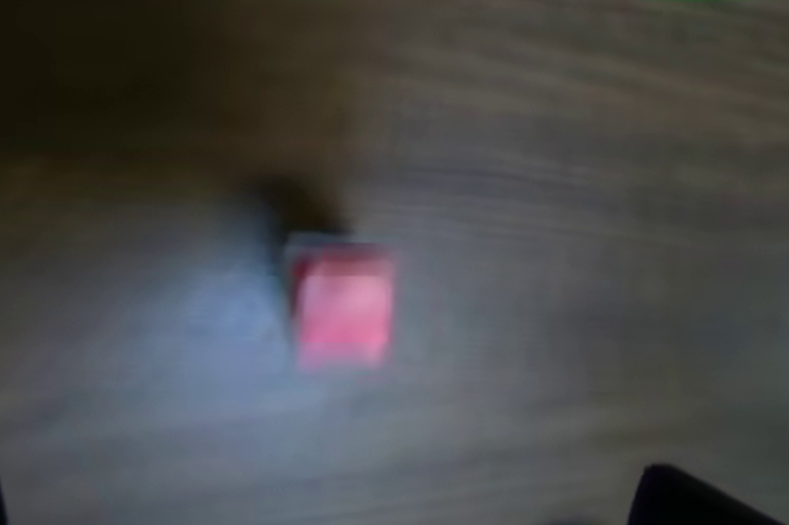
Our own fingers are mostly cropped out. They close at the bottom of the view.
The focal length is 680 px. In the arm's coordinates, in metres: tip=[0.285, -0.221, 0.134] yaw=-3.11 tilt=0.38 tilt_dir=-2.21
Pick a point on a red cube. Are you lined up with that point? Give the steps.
Red cube: pixel (339, 301)
Going straight down, the gripper lands at: (237, 286)
Gap right in the image ≈ 0.026 m
Gap up in the image ≈ 0.004 m
Image right, in the arm's axes = (cos(yaw), sin(yaw)) = (cos(-3.11), sin(-3.11)) = (-1.000, -0.032)
Image up, in the arm's axes = (-sin(yaw), cos(yaw)) = (0.032, -1.000)
Move = gap right × image right + gap up × image up = 0.026 × (-1.000, -0.032) + 0.004 × (0.032, -1.000) = (-0.026, -0.005) m
New position = tip + move = (0.285, -0.221) + (-0.026, -0.005) = (0.259, -0.226) m
Length of the move = √((-0.026)² + (-0.005)²) = 0.026 m
Lined up (within 0.02 m)? 0.026 ≥ 0.02, so no
